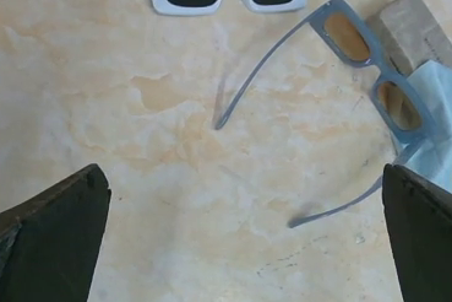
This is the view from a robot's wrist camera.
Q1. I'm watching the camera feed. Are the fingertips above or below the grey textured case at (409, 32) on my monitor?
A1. In the shot, the fingertips are below the grey textured case at (409, 32).

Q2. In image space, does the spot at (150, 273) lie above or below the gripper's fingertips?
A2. In the frame, the spot at (150, 273) is below the gripper's fingertips.

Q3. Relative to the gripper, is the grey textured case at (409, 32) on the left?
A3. No

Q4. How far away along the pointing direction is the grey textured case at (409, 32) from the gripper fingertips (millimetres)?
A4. Around 262 millimetres to go.

